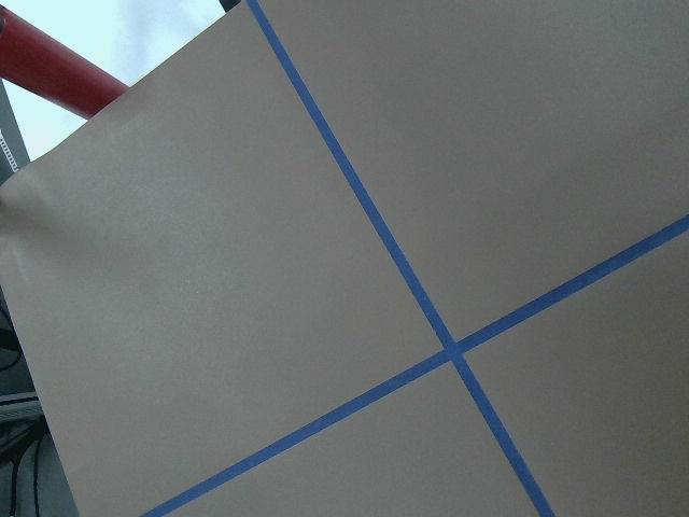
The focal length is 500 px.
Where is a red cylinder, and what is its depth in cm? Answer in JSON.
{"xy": [37, 61], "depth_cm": 51.1}
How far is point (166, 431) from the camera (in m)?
0.47
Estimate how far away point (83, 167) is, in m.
0.54
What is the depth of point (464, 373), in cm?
39.9
